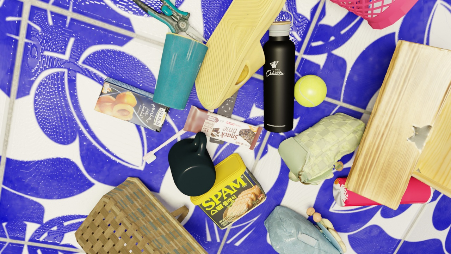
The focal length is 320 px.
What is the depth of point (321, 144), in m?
0.63
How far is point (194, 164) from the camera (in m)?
0.60
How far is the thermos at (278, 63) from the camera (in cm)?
63.2
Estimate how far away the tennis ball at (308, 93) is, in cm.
65.5
